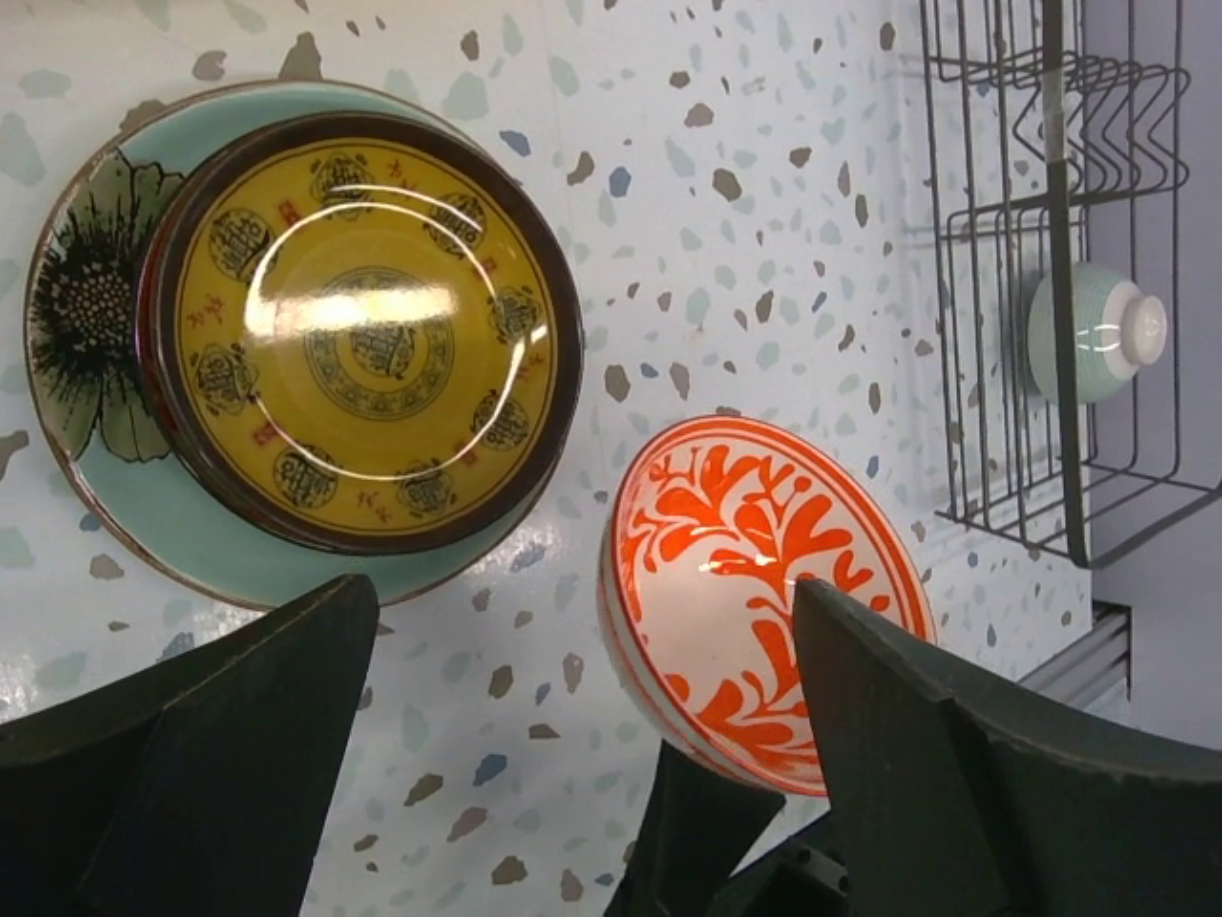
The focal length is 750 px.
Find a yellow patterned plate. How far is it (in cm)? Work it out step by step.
Position in the image: (363, 319)
Edges: (361, 113), (361, 553)
Apparent span = 553 - 113 = 440 px
Physical span: about 14.7 cm
Depth = focal length * physical span / apparent span = 750 * 14.7 / 440 = 25.1 cm
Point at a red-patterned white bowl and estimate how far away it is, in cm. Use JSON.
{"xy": [732, 511], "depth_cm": 25.4}
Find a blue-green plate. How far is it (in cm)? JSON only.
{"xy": [107, 444], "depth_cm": 24.6}
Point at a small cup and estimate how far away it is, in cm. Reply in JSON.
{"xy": [1117, 319], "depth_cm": 52.7}
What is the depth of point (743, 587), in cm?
25.5
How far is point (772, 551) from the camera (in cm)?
25.8
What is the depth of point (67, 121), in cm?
24.5
